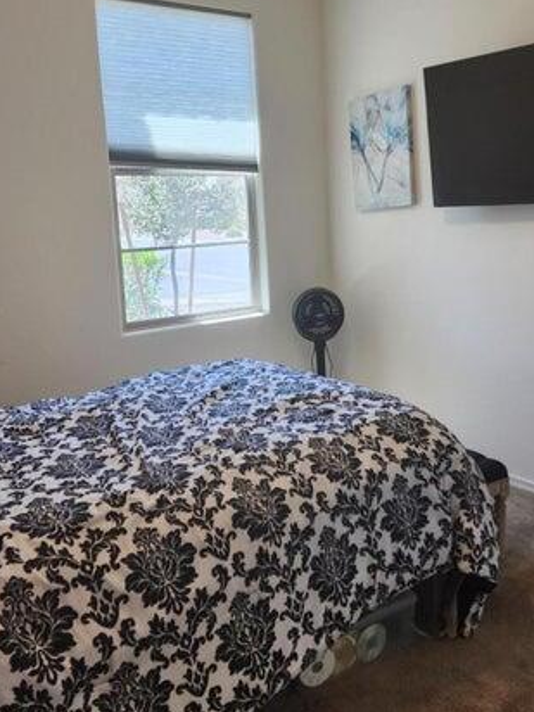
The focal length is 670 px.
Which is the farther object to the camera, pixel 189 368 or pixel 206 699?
pixel 189 368

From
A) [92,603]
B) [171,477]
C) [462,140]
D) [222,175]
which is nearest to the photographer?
[92,603]

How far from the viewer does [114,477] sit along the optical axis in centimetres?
192

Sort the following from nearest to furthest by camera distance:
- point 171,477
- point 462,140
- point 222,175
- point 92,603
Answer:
point 92,603
point 171,477
point 462,140
point 222,175

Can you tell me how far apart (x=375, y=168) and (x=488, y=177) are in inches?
33.1

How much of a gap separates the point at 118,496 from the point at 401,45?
2.76 metres

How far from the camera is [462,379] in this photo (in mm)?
3445

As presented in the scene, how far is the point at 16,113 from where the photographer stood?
9.86 feet

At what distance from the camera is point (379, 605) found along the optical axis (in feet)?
6.72

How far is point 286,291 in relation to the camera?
3939mm

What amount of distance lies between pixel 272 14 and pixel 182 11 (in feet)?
1.79

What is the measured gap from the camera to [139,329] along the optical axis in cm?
350

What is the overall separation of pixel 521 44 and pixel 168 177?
1827 mm

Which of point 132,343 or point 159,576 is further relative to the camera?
point 132,343

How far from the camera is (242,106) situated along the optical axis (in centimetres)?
363

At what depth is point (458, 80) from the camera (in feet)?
9.67

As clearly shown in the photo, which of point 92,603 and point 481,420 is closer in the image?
point 92,603

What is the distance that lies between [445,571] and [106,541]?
43.0 inches

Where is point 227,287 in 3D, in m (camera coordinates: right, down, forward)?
(-0.22, -0.39, 3.79)

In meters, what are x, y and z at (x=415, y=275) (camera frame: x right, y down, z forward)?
(0.81, -0.44, 3.60)

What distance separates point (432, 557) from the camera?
2085mm

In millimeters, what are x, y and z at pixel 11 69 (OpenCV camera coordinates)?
(-1123, -1261, 2965)

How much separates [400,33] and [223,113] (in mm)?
1020
